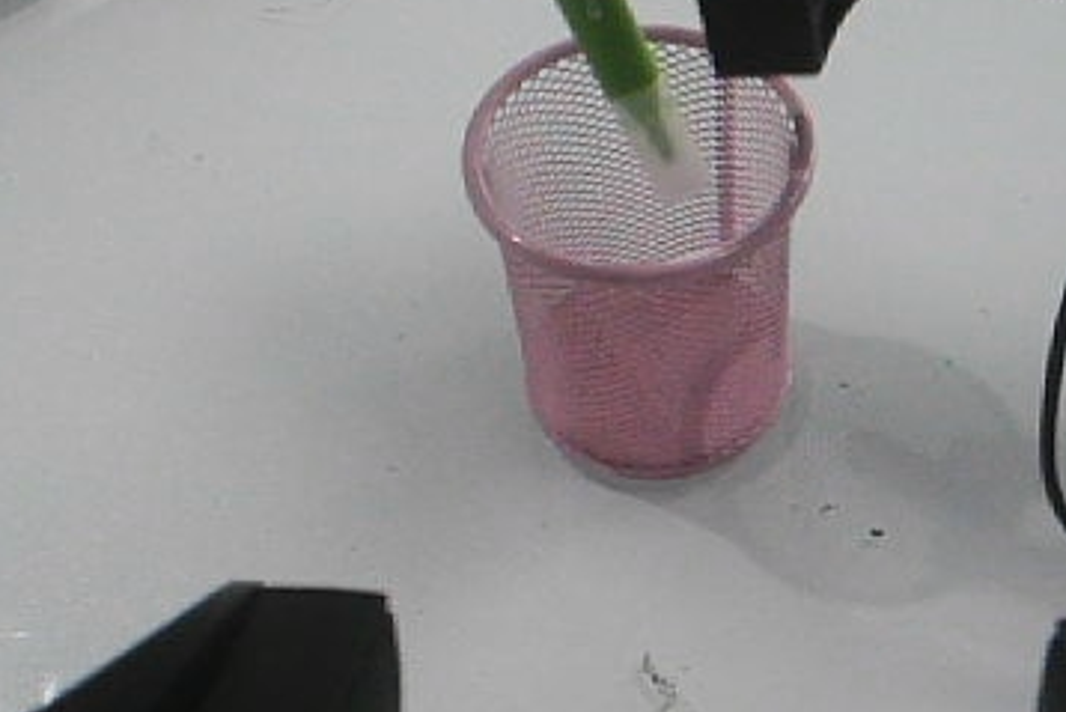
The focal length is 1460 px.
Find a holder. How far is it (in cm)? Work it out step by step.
Pixel: (635, 284)
Edges: (501, 253), (790, 253)
Size in the image = 790 - 501 = 289 px
Real size ≈ 7.4 cm
Distance from the camera = focal length * real size / size in the image = 1460 * 7.4 / 289 = 37.4 cm
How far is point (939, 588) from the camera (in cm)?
40.6
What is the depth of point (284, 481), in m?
0.430
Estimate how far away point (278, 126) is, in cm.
51.6
